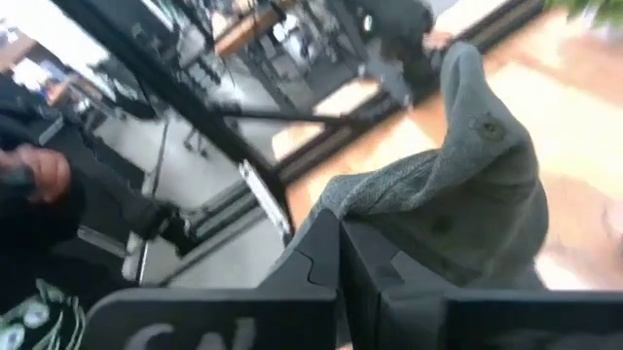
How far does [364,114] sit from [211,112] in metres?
0.290

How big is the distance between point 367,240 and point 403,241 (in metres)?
0.034

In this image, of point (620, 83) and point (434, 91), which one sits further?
point (434, 91)

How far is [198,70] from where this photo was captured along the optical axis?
182.7cm

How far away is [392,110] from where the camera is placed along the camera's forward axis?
0.616 m

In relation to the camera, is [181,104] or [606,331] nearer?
[606,331]

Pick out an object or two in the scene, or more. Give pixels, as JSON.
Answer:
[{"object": "grey hat", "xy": [458, 194]}]

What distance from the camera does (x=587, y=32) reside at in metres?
0.484

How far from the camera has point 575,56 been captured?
0.470 metres

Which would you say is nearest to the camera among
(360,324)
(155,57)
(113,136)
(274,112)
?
(360,324)

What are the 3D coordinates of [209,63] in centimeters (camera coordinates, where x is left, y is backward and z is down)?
(58.4, -182.9, -64.2)

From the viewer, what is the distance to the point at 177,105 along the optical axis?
0.504 meters

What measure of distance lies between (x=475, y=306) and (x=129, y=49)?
52.8 cm

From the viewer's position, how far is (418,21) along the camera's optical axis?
0.516 m

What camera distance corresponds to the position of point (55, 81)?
12.638 feet

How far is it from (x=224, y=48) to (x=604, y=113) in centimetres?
168.9

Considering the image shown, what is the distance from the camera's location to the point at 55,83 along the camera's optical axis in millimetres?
3878

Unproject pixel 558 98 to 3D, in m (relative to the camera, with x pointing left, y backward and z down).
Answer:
(-0.356, -0.447, -0.108)
